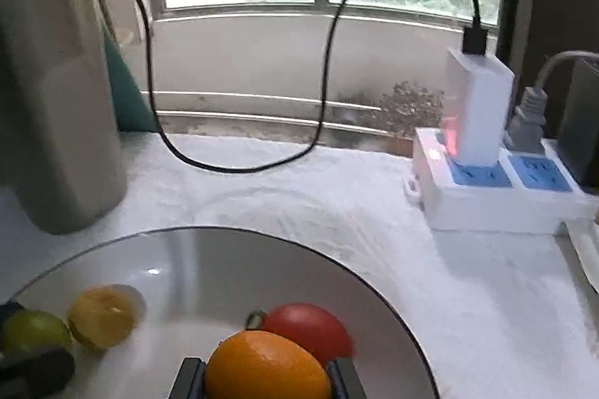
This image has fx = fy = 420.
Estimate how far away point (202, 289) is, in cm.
17.8
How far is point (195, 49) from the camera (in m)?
1.690
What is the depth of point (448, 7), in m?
1.415
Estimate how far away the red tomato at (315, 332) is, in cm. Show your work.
True size ≈ 3.1 cm
Opposite edges: (275, 308), (352, 354)
Size in pixels = √((352 − 275)² + (354 − 308)²) = 90 px
Depth = focal length × true size ÷ size in pixels = 420 × 3.1 ÷ 90 = 14.5 cm
